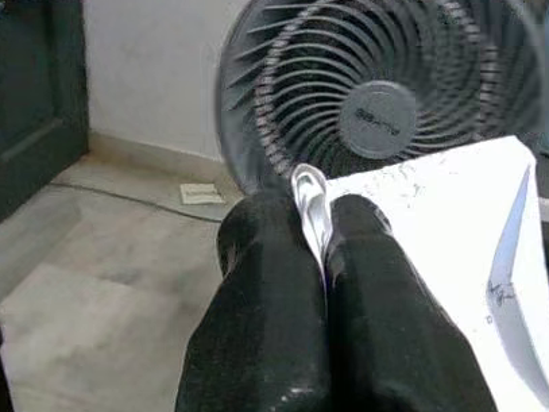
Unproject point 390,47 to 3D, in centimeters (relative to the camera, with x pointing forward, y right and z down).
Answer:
(40.4, 8.5, -11.7)

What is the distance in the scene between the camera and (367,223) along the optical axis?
0.086 metres

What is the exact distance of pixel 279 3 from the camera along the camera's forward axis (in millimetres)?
400

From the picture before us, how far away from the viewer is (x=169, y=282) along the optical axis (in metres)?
1.157

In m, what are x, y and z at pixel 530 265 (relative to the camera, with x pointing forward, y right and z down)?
(0.121, 0.056, 0.013)

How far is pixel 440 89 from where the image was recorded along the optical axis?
1.351 ft

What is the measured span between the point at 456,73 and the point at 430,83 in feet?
0.064

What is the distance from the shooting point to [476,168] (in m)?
0.123

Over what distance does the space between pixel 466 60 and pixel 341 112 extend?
9.8 centimetres

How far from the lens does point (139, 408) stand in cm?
91.9

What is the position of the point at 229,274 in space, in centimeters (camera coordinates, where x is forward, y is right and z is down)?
(7.5, -0.6, 0.9)

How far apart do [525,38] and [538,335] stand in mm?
333

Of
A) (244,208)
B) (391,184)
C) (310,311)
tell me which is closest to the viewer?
(310,311)

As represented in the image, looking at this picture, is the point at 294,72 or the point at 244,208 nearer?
the point at 244,208

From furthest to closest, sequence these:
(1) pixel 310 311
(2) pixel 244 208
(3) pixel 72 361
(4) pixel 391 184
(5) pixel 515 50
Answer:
(3) pixel 72 361, (5) pixel 515 50, (4) pixel 391 184, (2) pixel 244 208, (1) pixel 310 311

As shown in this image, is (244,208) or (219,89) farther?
(219,89)

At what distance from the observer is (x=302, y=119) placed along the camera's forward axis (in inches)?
17.14

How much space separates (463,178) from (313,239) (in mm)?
56

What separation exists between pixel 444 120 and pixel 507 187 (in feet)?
1.027

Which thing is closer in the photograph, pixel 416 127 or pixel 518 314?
pixel 518 314

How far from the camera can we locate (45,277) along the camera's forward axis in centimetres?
113.4

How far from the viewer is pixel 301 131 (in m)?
0.442

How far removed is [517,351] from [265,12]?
337 mm
